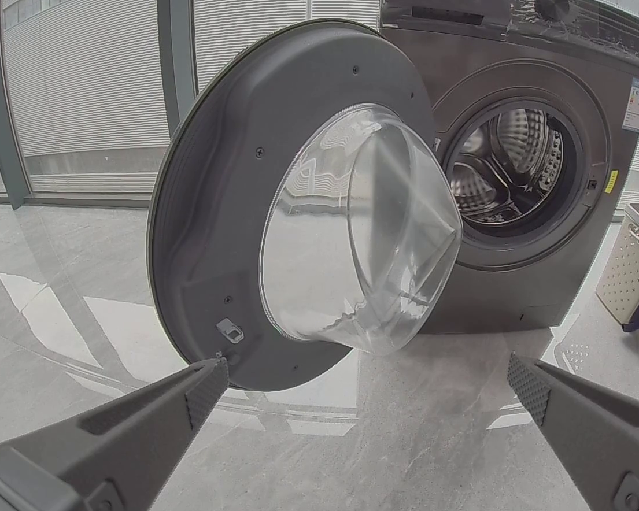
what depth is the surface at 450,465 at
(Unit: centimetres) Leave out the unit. 51.2
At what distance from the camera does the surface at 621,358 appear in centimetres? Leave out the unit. 59.9
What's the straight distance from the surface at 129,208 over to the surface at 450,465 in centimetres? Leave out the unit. 174.4
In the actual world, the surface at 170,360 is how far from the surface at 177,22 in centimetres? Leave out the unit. 120.2
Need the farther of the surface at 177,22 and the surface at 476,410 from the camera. surface at 177,22
